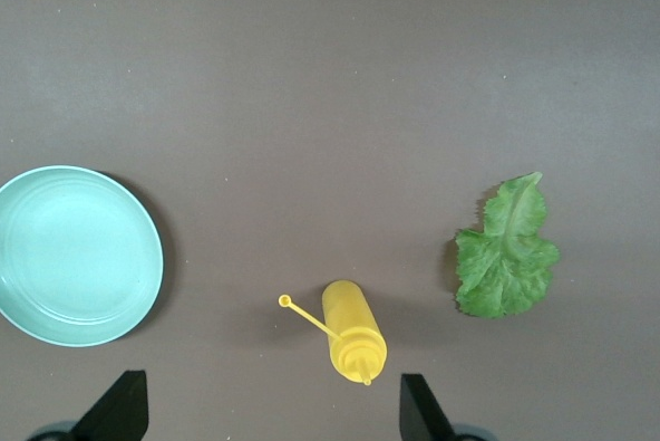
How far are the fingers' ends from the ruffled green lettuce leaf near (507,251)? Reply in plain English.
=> Distance from the fingertips to the ruffled green lettuce leaf near (507,251): 38.6 cm.
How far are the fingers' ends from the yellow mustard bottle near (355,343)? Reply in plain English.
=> Distance from the fingertips to the yellow mustard bottle near (355,343): 19.6 cm.
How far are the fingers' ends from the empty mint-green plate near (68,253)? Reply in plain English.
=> Distance from the fingertips to the empty mint-green plate near (68,253): 40.2 cm.
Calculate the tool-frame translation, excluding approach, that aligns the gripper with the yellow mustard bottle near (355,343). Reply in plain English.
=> Go 5.2 cm right and 5.7 cm down.
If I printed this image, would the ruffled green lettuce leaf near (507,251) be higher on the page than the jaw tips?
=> Yes.
